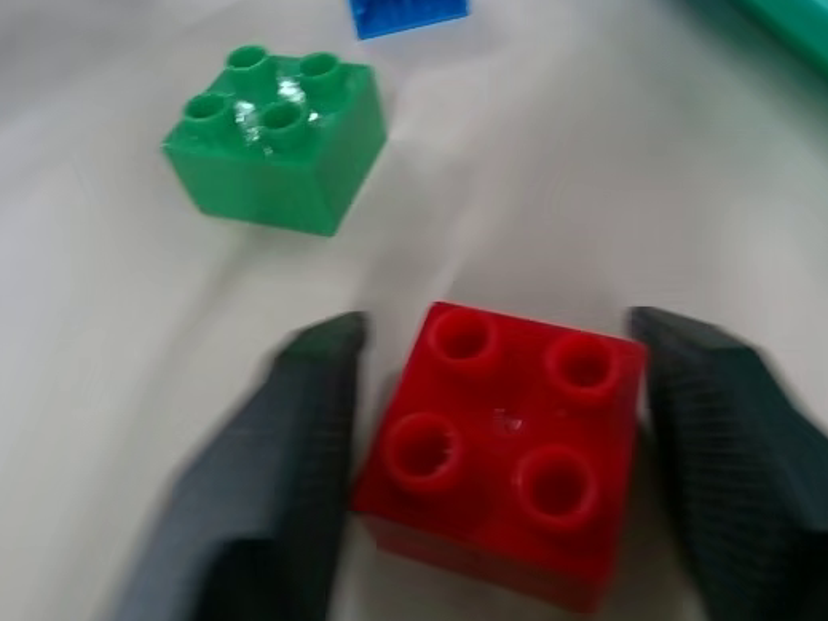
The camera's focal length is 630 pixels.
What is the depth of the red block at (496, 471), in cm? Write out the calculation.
True size ≈ 3.5 cm
Edges: (473, 577), (530, 321)
Size in pixels = √((530 − 473)² + (577 − 321)²) = 262 px
Distance = focal length × true size ÷ size in pixels = 630 × 3.5 ÷ 262 = 8.4 cm
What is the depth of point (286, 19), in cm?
18.1
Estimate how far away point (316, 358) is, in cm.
9.2
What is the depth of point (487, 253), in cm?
12.3
